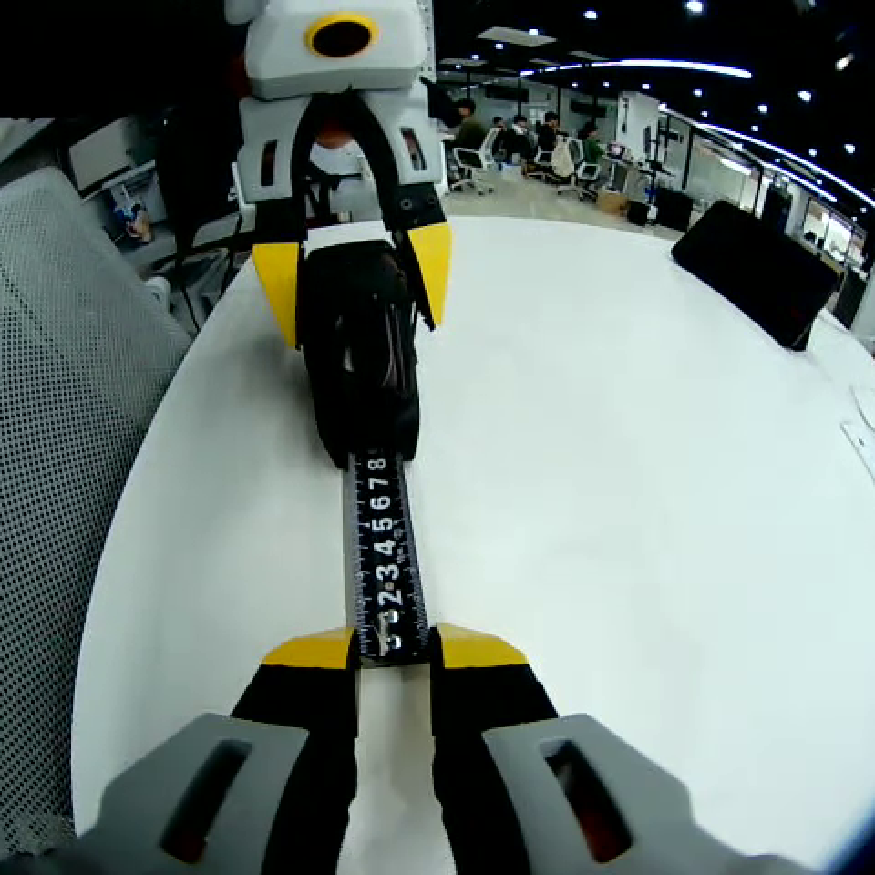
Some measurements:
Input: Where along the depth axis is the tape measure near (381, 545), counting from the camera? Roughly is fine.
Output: 14 cm
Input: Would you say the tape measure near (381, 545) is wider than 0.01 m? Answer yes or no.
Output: yes
